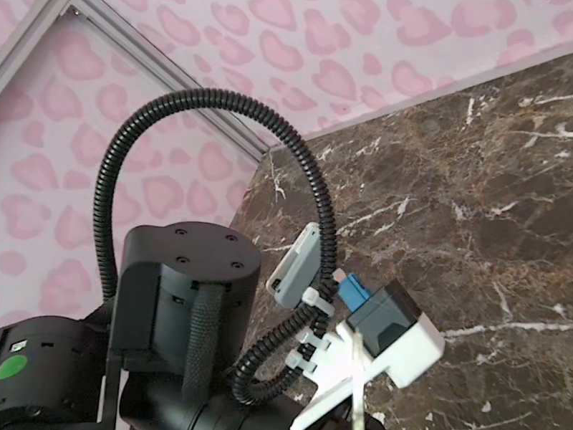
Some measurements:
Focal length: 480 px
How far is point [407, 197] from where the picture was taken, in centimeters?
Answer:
54.9
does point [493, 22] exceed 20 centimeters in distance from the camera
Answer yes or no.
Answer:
Yes
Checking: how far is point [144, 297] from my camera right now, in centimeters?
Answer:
24.4
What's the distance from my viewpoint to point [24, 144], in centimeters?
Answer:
80.6
